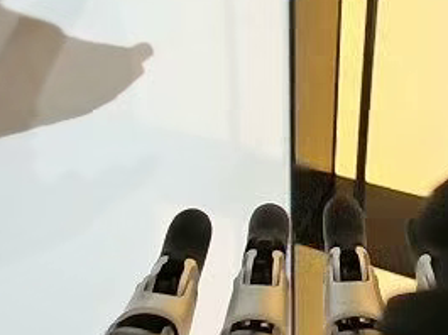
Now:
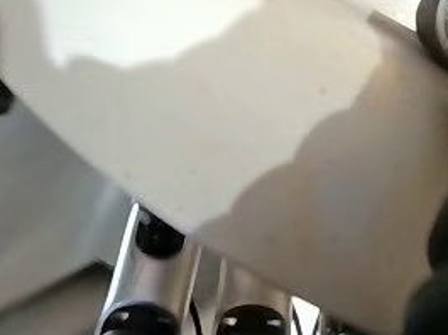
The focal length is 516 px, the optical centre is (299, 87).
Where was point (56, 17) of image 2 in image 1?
out of view
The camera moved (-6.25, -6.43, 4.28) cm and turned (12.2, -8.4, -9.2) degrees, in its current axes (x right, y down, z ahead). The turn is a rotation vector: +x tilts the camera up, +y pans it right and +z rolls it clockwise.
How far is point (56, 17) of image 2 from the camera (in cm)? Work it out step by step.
Same point in image 1: out of view, so can't triangulate
Depth by eye ≈ 9.1 cm
